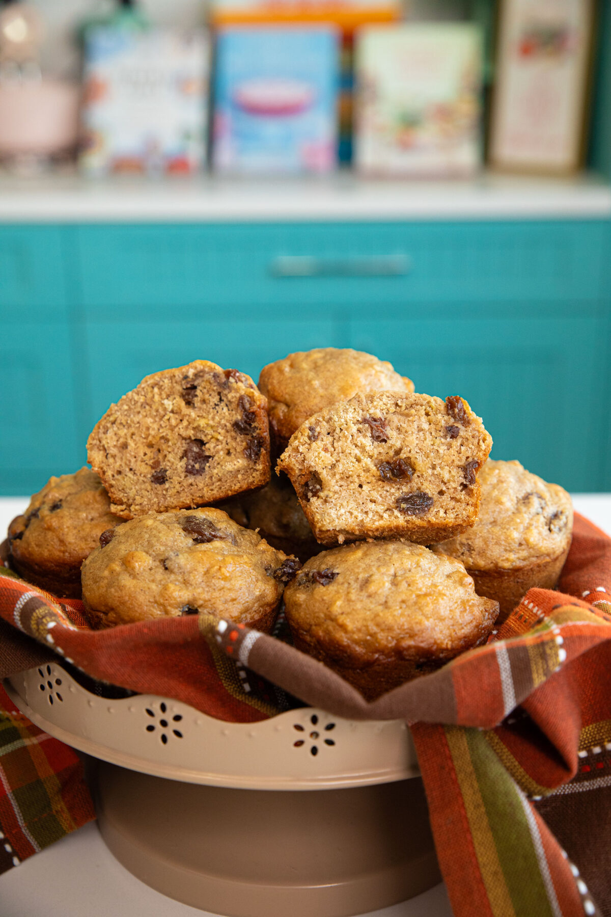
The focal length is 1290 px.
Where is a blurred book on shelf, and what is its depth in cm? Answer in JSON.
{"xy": [419, 100], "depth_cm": 214.6}
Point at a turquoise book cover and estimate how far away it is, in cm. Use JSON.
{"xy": [275, 99], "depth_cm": 214.7}
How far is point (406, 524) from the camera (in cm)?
115.7
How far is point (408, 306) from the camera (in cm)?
194.6
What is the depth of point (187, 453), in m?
1.204
